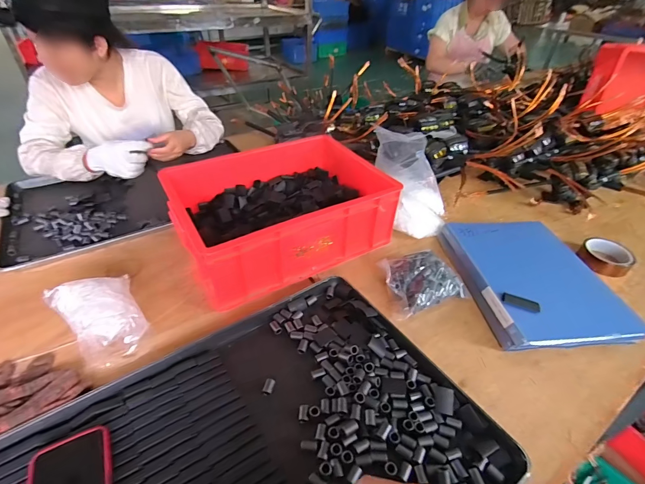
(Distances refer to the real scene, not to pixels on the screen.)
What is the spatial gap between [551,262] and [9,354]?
945 mm

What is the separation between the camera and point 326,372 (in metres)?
0.508

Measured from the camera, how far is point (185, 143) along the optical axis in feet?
3.156

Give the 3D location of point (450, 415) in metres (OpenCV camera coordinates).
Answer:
(0.172, 0.233, 0.462)

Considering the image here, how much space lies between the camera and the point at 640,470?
0.875 meters

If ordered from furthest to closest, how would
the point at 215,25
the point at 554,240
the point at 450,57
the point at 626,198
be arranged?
the point at 215,25
the point at 450,57
the point at 626,198
the point at 554,240

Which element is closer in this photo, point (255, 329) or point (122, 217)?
point (255, 329)

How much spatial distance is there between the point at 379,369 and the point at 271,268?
242 mm

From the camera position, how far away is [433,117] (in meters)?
1.112

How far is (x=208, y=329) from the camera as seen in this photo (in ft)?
1.889

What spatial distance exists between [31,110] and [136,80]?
28.0 centimetres

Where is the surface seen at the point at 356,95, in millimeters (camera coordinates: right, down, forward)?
(121, -529, 1247)

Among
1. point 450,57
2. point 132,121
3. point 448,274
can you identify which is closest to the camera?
point 448,274

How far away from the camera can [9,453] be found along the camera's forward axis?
40.5cm

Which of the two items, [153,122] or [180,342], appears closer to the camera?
[180,342]

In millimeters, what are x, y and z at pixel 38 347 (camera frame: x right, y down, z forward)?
(-452, 168, 548)

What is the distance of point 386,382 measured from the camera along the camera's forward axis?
1.620 feet

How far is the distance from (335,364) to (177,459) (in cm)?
23.2

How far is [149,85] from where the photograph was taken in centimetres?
106.7

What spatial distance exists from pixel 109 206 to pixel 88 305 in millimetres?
405

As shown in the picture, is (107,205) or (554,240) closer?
(554,240)

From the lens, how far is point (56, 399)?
1.501 ft

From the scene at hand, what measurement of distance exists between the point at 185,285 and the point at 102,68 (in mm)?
701
